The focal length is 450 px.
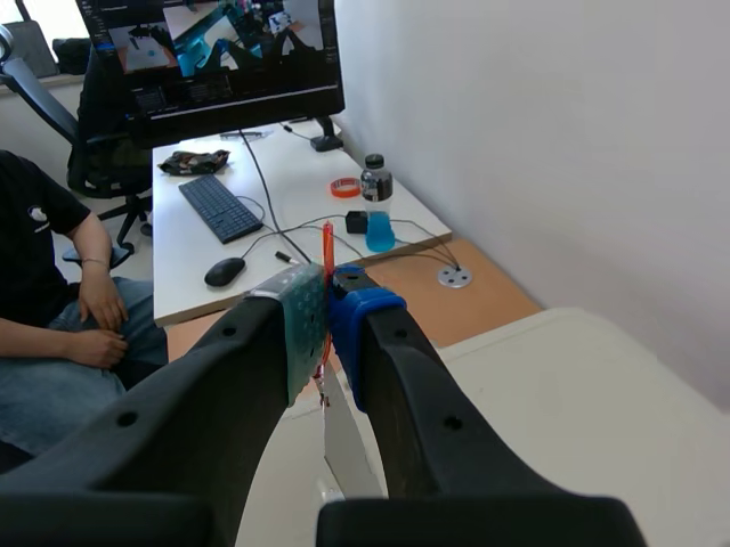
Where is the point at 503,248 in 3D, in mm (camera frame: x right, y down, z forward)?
(283, -48, 958)

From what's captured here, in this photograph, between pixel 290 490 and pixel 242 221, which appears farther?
pixel 242 221

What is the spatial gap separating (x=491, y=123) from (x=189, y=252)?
2.529 feet

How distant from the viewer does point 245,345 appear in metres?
0.087

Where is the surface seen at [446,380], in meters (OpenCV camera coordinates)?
(0.013, 0.019, 0.077)

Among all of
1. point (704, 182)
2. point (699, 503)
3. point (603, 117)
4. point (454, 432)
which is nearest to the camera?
point (454, 432)

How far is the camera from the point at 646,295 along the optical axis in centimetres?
65.1

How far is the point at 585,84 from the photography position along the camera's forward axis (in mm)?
649

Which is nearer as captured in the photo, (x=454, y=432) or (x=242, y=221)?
(x=454, y=432)

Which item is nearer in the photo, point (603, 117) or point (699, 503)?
point (699, 503)

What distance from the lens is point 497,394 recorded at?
1.533ft

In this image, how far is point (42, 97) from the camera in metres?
2.213

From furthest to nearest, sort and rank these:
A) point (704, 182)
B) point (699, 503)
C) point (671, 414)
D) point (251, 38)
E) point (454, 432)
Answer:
1. point (251, 38)
2. point (704, 182)
3. point (671, 414)
4. point (699, 503)
5. point (454, 432)

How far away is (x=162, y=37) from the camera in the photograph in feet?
3.651

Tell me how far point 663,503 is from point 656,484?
0.015 metres

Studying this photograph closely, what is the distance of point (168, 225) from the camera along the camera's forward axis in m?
1.232

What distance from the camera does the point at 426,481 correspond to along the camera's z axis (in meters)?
0.061

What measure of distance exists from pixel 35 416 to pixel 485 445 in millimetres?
1184

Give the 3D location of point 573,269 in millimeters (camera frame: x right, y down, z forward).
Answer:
(352, -3, 777)

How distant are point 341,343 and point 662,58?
24.49 inches

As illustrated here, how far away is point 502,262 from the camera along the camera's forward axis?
0.972 meters

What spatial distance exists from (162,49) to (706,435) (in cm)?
132.5

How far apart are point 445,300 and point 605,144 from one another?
41.3 centimetres
